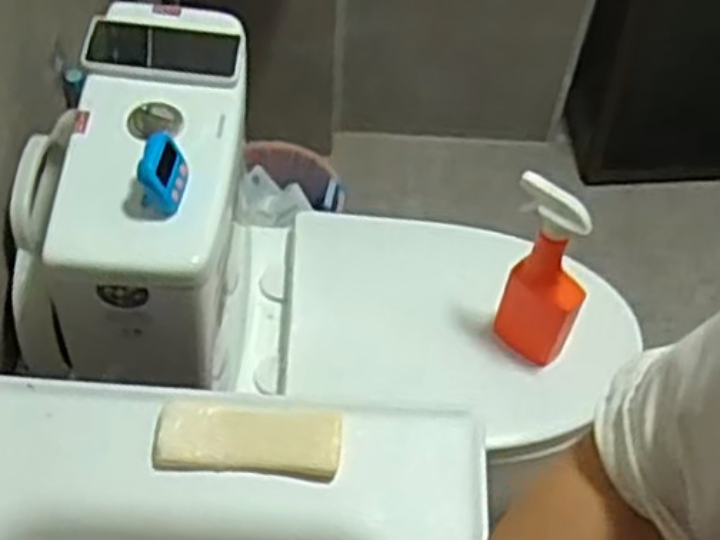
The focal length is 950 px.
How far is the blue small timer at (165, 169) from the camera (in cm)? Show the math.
Endpoints: (162, 130), (162, 219)
Physical span ≈ 8.1 cm
Apparent span = 219 - 130 = 89 px
Depth = focal length · physical span / apparent span = 950 · 8.1 / 89 = 86.5 cm
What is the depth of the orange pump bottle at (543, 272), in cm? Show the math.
Endpoints: (563, 189), (528, 364)
Physical span ≈ 20.5 cm
Apparent span = √((563 - 528)² + (364 - 189)²) = 178 px
Depth = focal length · physical span / apparent span = 950 · 20.5 / 178 = 109.4 cm
